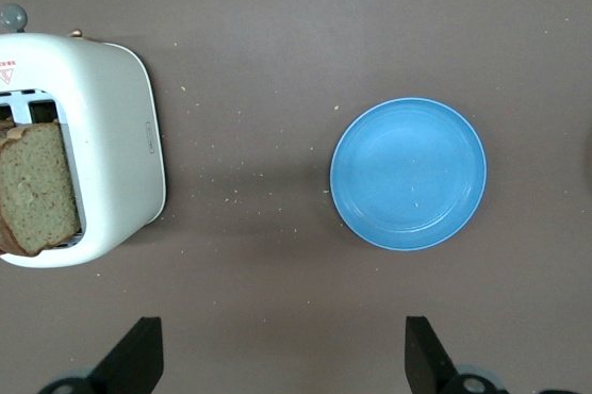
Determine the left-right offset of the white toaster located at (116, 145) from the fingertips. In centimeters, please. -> 18.4 cm left
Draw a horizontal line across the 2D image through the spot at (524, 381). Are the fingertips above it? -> yes
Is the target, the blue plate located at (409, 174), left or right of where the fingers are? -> right
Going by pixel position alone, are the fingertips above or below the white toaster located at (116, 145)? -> below
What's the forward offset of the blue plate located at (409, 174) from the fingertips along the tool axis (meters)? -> 0.381 m
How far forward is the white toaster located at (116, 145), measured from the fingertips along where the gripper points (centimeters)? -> 25.2 cm
